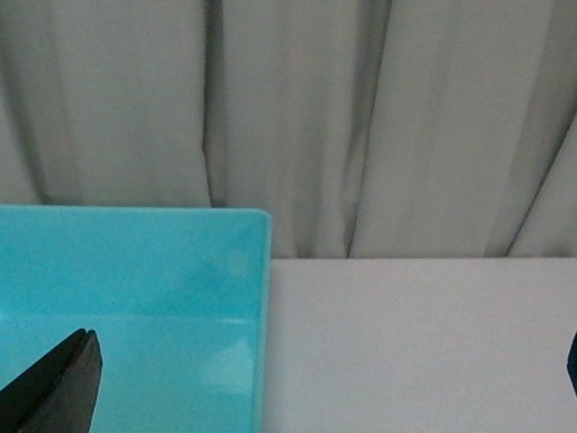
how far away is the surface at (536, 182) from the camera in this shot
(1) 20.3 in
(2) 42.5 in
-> 1
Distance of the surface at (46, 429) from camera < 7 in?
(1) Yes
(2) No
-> 1
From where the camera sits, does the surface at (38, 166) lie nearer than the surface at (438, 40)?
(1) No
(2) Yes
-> 1
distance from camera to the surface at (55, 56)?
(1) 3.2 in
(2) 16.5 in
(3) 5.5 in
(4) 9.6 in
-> 2
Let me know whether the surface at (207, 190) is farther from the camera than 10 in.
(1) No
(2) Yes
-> 2
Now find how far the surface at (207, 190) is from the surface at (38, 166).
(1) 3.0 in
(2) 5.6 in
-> 2
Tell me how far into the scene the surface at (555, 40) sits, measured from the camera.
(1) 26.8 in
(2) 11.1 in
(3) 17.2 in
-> 3
